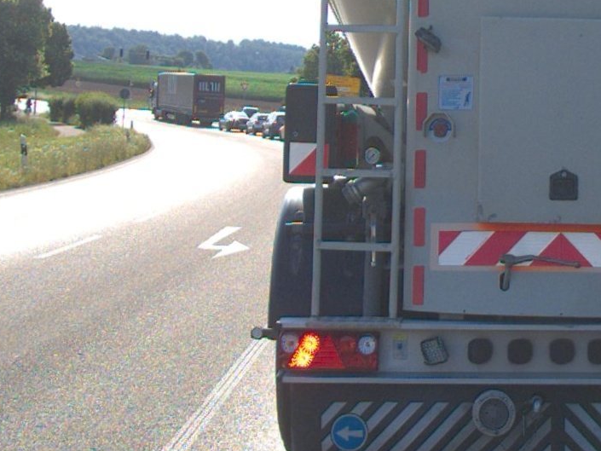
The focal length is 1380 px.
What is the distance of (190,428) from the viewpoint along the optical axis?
7.25 metres

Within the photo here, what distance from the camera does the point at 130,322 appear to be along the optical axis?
11.2 metres

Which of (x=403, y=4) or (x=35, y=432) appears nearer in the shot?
(x=403, y=4)

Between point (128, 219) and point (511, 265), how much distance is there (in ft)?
57.2

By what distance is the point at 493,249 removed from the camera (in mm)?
5819

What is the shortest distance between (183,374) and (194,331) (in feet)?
6.16

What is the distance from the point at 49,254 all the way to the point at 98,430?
31.4ft

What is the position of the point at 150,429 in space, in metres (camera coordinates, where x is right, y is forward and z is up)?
(-0.75, 7.33, -0.99)

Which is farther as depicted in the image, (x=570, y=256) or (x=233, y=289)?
(x=233, y=289)

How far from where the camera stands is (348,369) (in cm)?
586

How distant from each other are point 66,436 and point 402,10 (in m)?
2.62

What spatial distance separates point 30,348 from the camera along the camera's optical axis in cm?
995

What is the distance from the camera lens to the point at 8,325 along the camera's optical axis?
36.2ft

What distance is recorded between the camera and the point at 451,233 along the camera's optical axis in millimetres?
5895

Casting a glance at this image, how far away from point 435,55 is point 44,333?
5.40 meters

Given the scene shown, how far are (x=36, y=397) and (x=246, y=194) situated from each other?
22.8 m

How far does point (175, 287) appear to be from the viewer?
532 inches

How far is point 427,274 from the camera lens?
5889 mm

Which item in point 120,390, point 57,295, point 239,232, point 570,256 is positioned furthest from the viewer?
point 239,232

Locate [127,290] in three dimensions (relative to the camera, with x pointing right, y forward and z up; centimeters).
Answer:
(-160, 1336, -57)

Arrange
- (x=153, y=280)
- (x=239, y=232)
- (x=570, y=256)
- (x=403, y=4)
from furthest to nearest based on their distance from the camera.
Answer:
(x=239, y=232) → (x=153, y=280) → (x=403, y=4) → (x=570, y=256)

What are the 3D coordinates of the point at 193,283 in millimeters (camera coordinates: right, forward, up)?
(-1026, 13913, -534)

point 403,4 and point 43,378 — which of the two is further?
point 43,378
